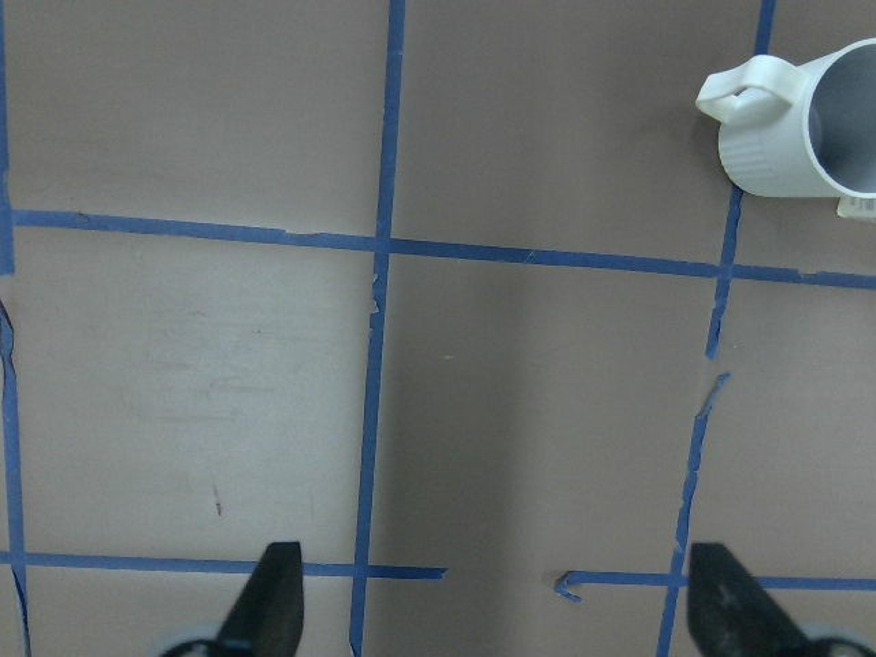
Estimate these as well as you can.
how much left or right till im lined up with the cup at x=798, y=123
(in meters) Roughly is fine. Answer: right by 0.19m
If the gripper moves 0.1m in the direction it points, is it still short of the cup at x=798, y=123, or not? Write 1 for yes and 0 for no. Answer: 1
Does the hand have to go higher or lower in its camera image to point at the cup at x=798, y=123? Answer: up
